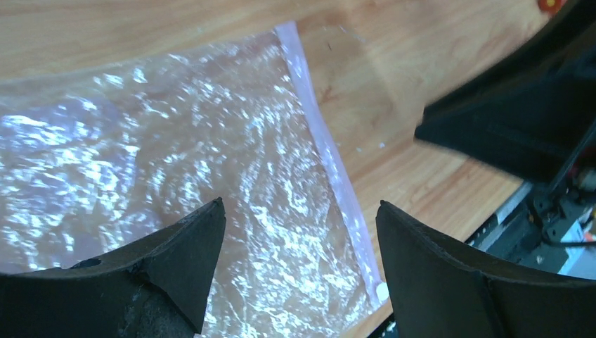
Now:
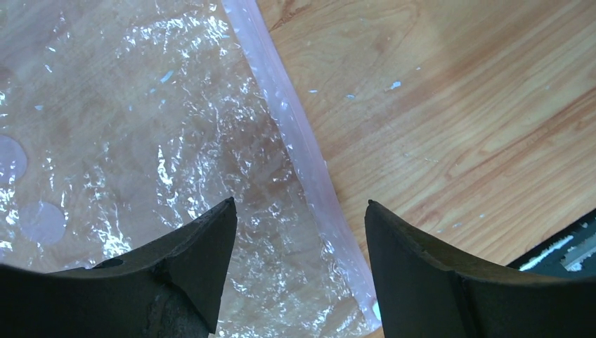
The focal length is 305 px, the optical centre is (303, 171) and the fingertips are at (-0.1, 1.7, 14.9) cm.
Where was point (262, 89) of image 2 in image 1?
[315, 139]
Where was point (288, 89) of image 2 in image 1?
[330, 140]
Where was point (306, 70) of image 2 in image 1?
[335, 131]
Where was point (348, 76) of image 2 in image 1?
[357, 137]
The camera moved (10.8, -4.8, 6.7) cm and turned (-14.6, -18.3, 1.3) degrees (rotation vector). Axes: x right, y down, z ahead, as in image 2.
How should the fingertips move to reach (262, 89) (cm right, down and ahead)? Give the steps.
Same point in image 1: (315, 139)
Lens distortion: small
Corrected for the turn = (315, 139) rotated by (14.6, 18.3, -1.3) degrees = (420, 49)
Disparity in x = 420 − 262 = 158 px
Pixels from centre = 420 − 303 = 117 px
Depth = (focal length × move right − pixels from centre × move ahead) / disparity = (305 × 10.8 − 117 × 6.7) / 158 = (3294 − 783.9) / 158 = 2510.1 / 158 = 15.9 cm
Right of the camera = (x − centre x) × depth / focal length = (262 − 303) × 15.9 / 305 = -2.1 cm
Down from the camera = (y − centre y) × depth / focal length = (89 − 171) × 15.9 / 305 = -4.3 cm
From the fingertips = (right, down, depth) − fingertips = (-2.1, -4.3, 15.9) − (-0.1, 1.7, 14.9) = (-2.0, -6.0, 1.0) cm
Between the fingers? no
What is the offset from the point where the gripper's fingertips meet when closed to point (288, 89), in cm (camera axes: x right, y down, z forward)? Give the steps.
Same point in image 1: (330, 140)
Lens distortion: small
Corrected for the turn = (330, 140) rotated by (14.6, 18.3, -1.3) degrees = (439, 48)
Disparity in x = 439 − 288 = 151 px
Pixels from centre = 439 − 303 = 136 px
Depth = (focal length × move right − pixels from centre × move ahead) / disparity = (305 × 10.8 − 136 × 6.7) / 151 = (3294 − 911.2) / 151 = 2382.8 / 151 = 15.8 cm
Right of the camera = (x − centre x) × depth / focal length = (288 − 303) × 15.8 / 305 = -0.8 cm
Down from the camera = (y − centre y) × depth / focal length = (89 − 171) × 15.8 / 305 = -4.2 cm
From the fingertips = (right, down, depth) − fingertips = (-0.8, -4.2, 15.8) − (-0.1, 1.7, 14.9) = (-0.7, -5.9, 0.9) cm
Between the fingers? no
